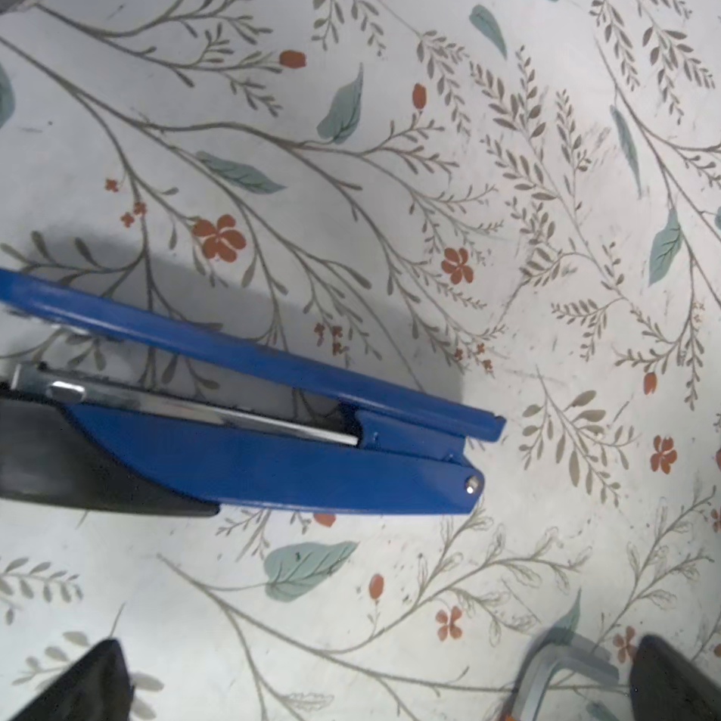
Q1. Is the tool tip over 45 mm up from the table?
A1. Yes.

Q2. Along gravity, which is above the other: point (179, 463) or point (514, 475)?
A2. Point (179, 463).

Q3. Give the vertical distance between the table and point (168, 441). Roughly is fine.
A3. 27 mm.

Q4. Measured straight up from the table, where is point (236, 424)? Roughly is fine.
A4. 25 mm.

